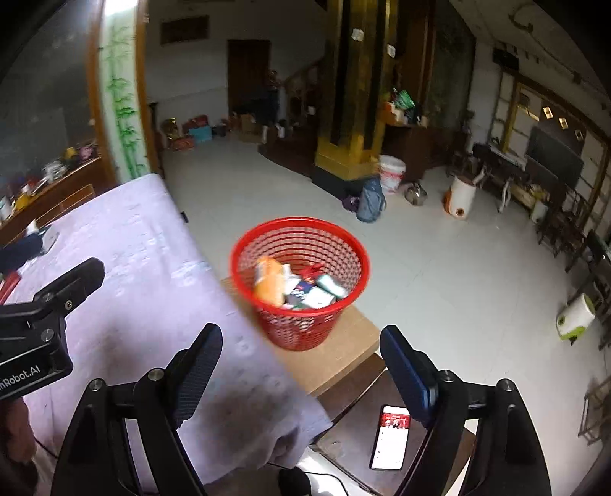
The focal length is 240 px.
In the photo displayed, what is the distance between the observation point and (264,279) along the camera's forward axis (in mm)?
376

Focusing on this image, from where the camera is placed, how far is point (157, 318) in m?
0.285

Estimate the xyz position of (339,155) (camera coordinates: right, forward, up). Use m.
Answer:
(0.335, 1.878, 0.942)

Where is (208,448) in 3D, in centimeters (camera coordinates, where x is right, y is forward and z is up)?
(-9.5, 17.1, -19.0)

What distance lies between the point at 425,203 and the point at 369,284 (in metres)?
1.416

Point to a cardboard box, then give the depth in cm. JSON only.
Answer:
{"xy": [336, 355], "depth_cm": 42.2}

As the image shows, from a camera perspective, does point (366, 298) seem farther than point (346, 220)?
No

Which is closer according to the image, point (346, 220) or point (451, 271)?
point (451, 271)

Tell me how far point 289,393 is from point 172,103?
194.22 inches

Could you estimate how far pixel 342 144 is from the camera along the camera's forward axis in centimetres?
179.8

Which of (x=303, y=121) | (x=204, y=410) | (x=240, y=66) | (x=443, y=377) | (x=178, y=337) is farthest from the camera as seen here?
(x=240, y=66)

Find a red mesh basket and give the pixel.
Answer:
[302,282]

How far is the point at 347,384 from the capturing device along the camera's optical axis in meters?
0.496

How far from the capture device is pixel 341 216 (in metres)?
1.886

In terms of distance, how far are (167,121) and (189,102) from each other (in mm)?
582

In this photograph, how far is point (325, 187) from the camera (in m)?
2.167

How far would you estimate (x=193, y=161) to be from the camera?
2851 millimetres

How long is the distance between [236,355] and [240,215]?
1720mm

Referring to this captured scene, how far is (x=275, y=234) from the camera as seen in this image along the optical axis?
41.6cm
